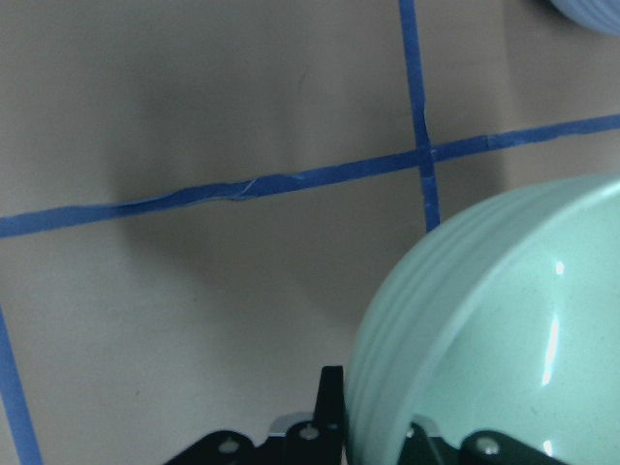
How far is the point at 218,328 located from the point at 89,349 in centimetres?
6.6

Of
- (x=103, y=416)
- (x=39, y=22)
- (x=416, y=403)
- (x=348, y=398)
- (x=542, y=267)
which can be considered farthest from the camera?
(x=103, y=416)

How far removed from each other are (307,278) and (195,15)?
0.494ft

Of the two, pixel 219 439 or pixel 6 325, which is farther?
pixel 6 325

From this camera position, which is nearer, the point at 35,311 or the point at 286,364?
the point at 35,311

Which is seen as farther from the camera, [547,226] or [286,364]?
[286,364]

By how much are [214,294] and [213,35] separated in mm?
136

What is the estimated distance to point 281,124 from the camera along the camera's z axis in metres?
0.245

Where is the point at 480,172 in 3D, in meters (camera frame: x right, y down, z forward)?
(0.105, -0.039, 0.283)

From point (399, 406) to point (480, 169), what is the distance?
215 millimetres

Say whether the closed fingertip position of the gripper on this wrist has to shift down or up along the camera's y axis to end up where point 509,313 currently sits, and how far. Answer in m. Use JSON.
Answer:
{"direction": "up", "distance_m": 0.028}

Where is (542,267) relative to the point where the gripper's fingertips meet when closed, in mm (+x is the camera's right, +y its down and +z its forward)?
(72, -45, 4)

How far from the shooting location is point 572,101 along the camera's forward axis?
29.6 cm

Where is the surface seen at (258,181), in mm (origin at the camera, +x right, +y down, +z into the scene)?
(-30, -29, 245)

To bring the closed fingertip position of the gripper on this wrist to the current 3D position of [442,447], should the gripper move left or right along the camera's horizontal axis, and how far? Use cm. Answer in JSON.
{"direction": "right", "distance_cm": 1.9}

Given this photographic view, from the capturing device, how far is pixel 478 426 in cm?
16.9

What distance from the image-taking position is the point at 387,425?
0.105 m

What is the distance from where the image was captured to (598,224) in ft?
0.496

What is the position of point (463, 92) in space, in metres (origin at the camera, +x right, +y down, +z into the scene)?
(0.092, -0.086, 0.273)

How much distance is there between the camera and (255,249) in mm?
249

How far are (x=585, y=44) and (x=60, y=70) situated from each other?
12.32 inches

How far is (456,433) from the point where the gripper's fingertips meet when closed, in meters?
0.045

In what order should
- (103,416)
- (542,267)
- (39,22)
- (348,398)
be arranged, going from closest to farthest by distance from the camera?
(348,398) → (542,267) → (39,22) → (103,416)

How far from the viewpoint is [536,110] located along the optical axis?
28.9cm

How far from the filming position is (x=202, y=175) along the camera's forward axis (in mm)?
236

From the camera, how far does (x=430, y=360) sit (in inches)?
3.98

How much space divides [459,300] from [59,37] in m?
0.217
